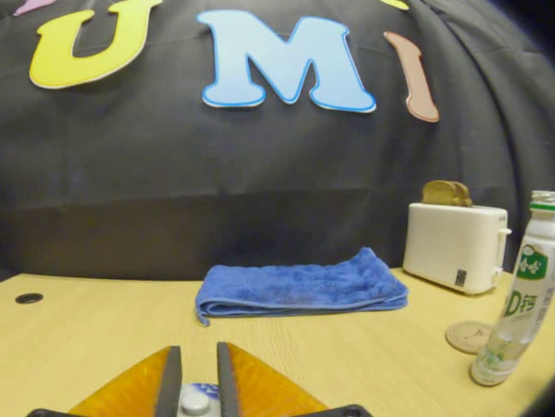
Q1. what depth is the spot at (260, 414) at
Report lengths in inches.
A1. Roughly 2.9 in from the viewpoint.

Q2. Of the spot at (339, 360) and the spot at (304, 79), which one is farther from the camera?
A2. My answer is the spot at (304, 79).

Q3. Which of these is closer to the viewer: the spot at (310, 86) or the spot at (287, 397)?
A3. The spot at (287, 397).

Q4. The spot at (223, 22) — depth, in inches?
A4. It's 19.7 in away.

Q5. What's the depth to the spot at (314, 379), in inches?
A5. Looks like 9.2 in.

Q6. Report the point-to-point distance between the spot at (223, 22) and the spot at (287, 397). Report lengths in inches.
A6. Close to 28.4 in.

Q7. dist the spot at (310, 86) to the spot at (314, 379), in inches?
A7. About 23.0 in apart.

